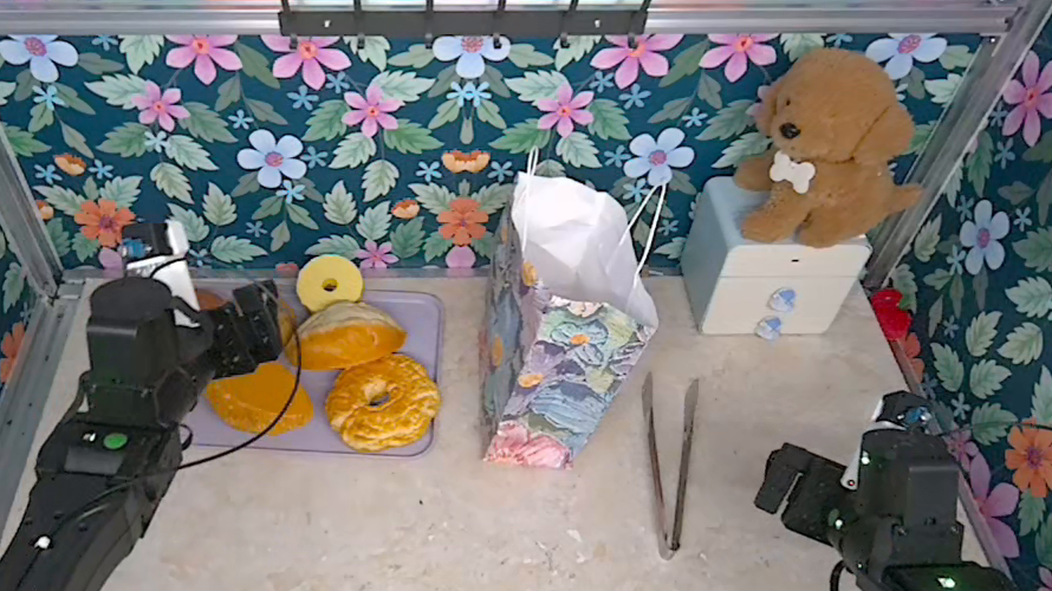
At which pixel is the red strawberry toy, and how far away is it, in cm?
(888, 311), 119.9 cm
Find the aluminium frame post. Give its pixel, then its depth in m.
(954, 188), 1.091 m
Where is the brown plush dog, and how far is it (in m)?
(836, 151), 0.931 m
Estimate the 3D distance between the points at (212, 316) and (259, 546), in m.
0.356
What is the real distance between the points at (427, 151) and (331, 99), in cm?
14.0
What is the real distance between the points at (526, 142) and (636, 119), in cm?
13.8
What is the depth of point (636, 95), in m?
1.057
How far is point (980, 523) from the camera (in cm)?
103.4
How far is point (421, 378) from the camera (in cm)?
106.4
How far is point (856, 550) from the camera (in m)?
0.666
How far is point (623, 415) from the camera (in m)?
1.071
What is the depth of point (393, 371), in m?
1.071
